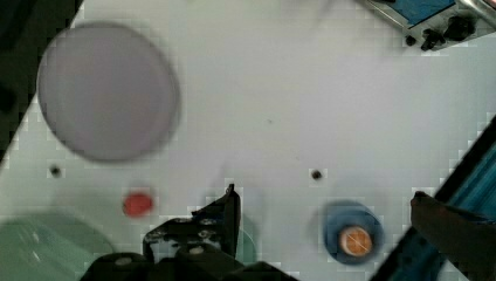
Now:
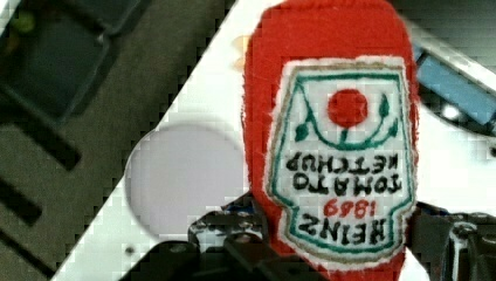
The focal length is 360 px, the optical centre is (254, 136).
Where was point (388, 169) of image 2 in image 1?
out of view
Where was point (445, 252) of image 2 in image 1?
on the gripper
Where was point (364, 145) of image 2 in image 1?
out of view
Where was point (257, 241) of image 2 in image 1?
on the gripper
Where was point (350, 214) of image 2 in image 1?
out of view
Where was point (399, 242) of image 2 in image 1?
moved
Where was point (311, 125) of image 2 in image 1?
out of view
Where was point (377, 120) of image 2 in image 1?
out of view
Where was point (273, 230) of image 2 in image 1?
moved
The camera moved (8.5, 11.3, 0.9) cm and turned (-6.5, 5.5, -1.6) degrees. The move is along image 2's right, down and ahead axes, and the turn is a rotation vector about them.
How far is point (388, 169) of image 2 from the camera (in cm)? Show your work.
Match in image 1: out of view, so can't triangulate
Depth ≈ 13.4 cm
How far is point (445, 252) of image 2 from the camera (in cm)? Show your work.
Match in image 1: it moves with the camera, so can't triangulate
Depth ≈ 12.1 cm
